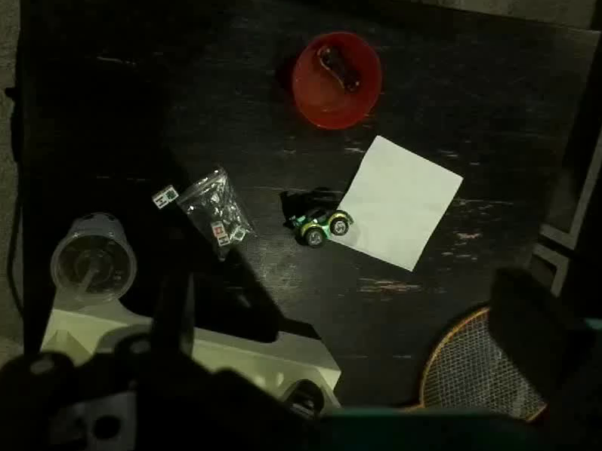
closer one (the point at (103, 229), the racket at (469, 364)): the point at (103, 229)
the cup at (92, 263) depth: 662mm
further back: the point at (72, 332) or the point at (600, 150): the point at (600, 150)
front-most of the point at (556, 266), the point at (56, 134): the point at (56, 134)
more distant of the point at (359, 155) / the point at (74, 256): the point at (359, 155)
true distance the cup at (92, 263) to the racket at (469, 364): 648mm
